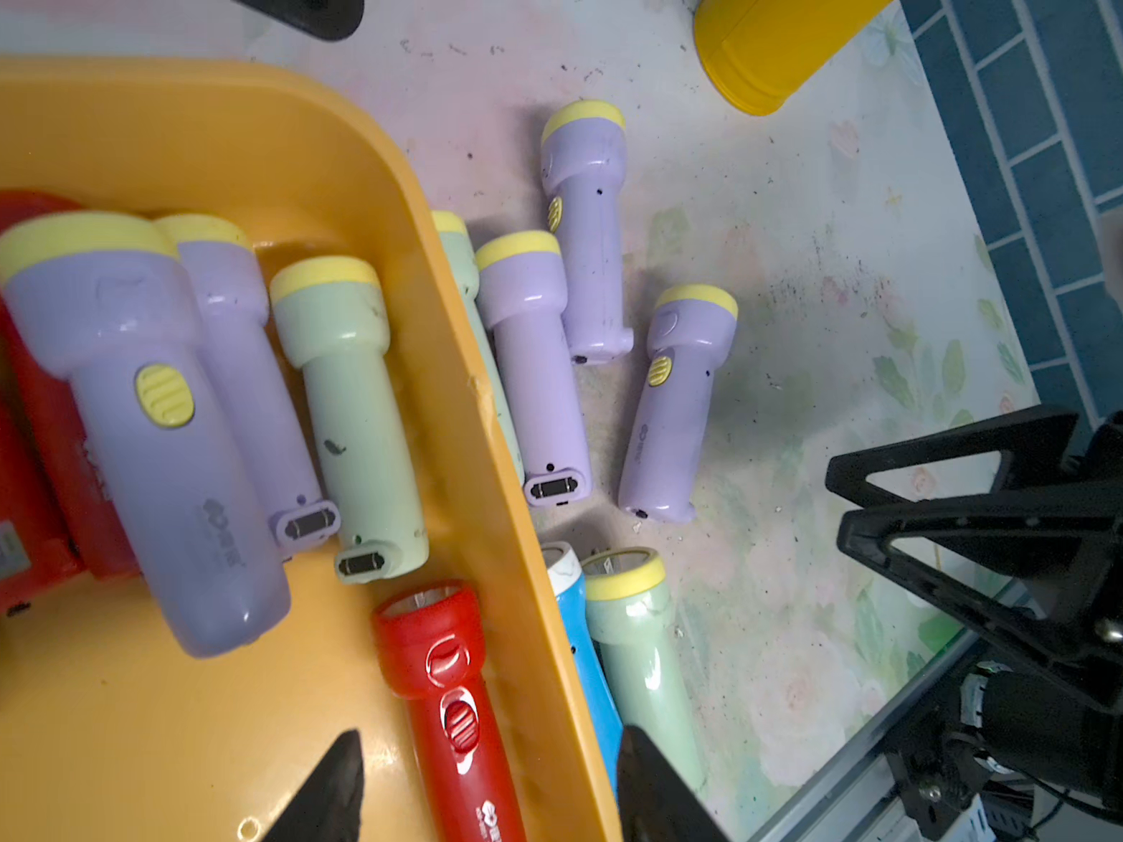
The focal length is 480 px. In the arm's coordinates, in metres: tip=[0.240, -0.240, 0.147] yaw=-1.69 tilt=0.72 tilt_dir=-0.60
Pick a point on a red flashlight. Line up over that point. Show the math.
Red flashlight: at (450, 686)
Spot straight below the gripper: (395, 641)
Gap right in the picture ≈ 0.021 m
Gap up in the picture ≈ -0.017 m
Picture right, in the arm's axes = (cos(yaw), sin(yaw)) = (cos(-1.69), sin(-1.69)) = (-0.119, -0.993)
Picture up, in the arm's axes = (-sin(yaw), cos(yaw)) = (0.993, -0.119)
Move = gap right * picture right + gap up * picture up = 0.021 * (-0.119, -0.993) + (-0.017) * (0.993, -0.119) = (-0.019, -0.019) m
New position = tip + move = (0.240, -0.240) + (-0.019, -0.019) = (0.221, -0.259) m
Distance to move = sqrt((-0.019)^2 + (-0.019)^2) = 0.027 m
Already lined up (within 0.02 m)? 0.027 >= 0.02, so no
